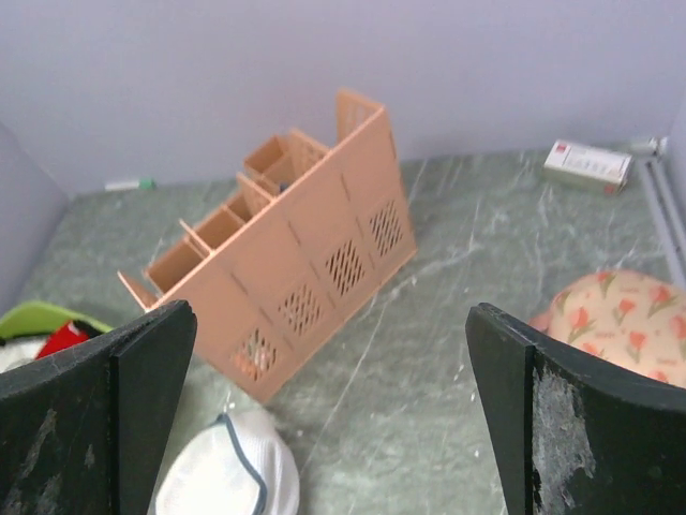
In this picture, how far from the camera is pixel (540, 204)?
A. 28.4 inches B. 107.8 inches C. 55.3 inches D. 14.6 inches
Answer: A
Say the depth of pixel (550, 468).
A. 2.0 inches B. 6.0 inches C. 3.5 inches D. 1.2 inches
Answer: C
Let me know the depth of pixel (664, 258).
A. 3.1 inches B. 12.3 inches C. 6.2 inches D. 24.6 inches
Answer: D
